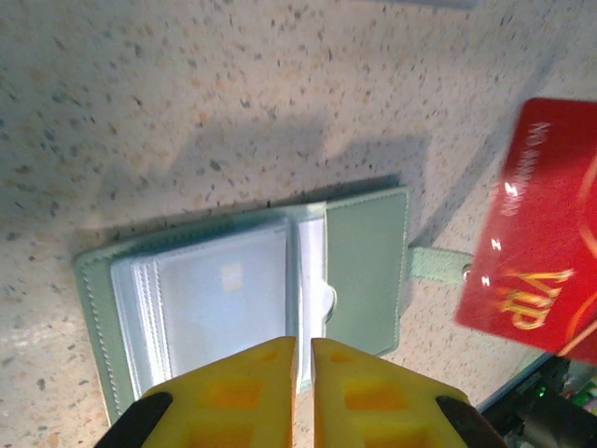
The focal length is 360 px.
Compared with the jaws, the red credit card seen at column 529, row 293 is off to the right.
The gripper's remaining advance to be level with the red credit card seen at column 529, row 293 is 26 millimetres.
